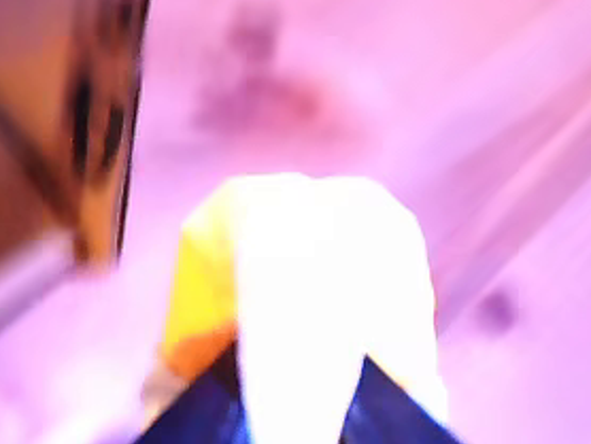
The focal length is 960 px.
[request] Which has the larger distance to the camera, pixel column 69, row 319 or the footbag near column 313, row 306? Answer in a sentence.
[reply] I think pixel column 69, row 319.
[request] How much deeper does pixel column 1, row 9 sit in the image than pixel column 326, row 340? Roughly is fine. Tell me briefly.
[reply] Close to 4 cm.
[request] How distant is pixel column 475, row 1 from the footbag near column 313, row 306? Roughly is fine. Answer in a sentence.
[reply] They're about 23 cm apart.
[request] Is pixel column 11, row 379 nearer the camera than pixel column 458, row 151 is?
[reply] Yep
[request] What's the camera's distance to pixel column 475, row 1? Roughly is fine. Answer in a sentence.
[reply] It's 31 cm away.
[request] Could you estimate how far pixel column 134, row 425 is from the camera? Roughly is fine. Answer in a sentence.
[reply] Pixel column 134, row 425 sits about 22 cm away.
